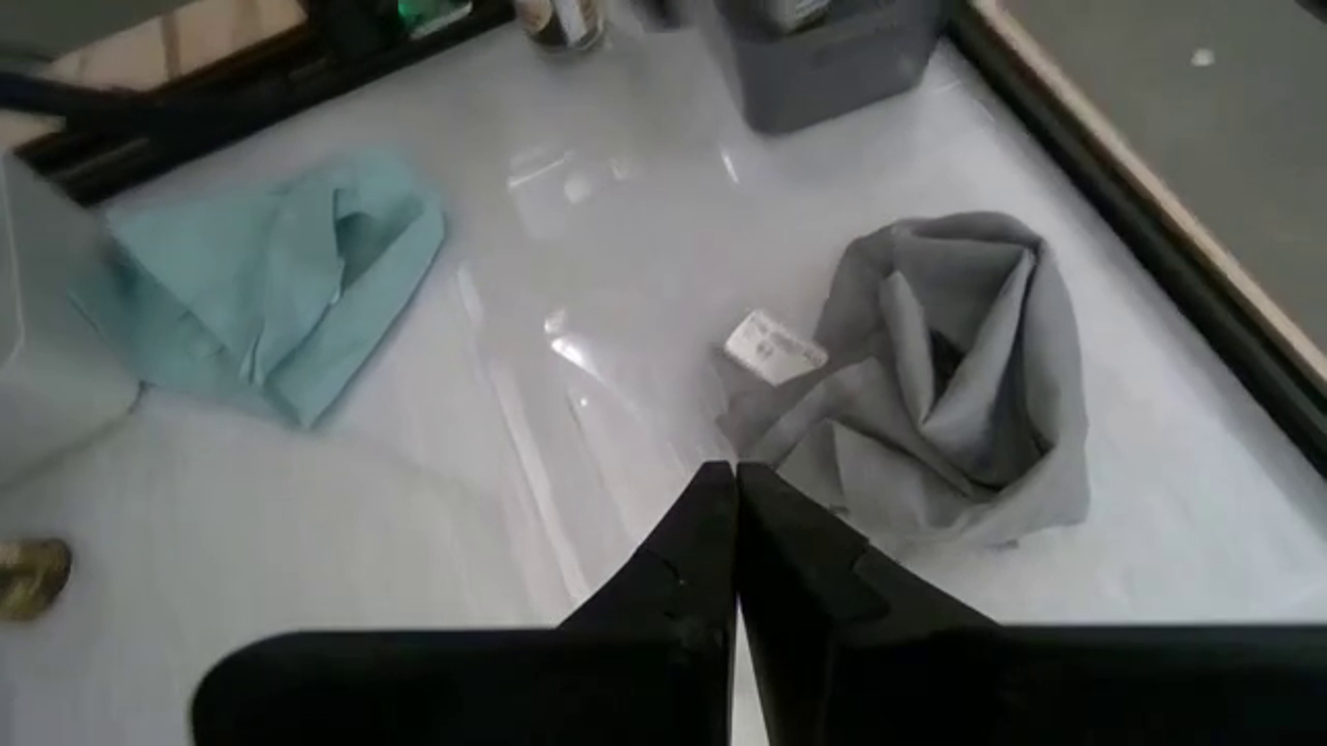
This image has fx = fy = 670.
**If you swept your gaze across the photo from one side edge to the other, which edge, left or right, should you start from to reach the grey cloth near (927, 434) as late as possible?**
left

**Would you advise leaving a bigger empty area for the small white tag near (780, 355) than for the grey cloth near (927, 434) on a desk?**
no

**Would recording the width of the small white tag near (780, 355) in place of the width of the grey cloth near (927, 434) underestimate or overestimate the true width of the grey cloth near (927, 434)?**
underestimate

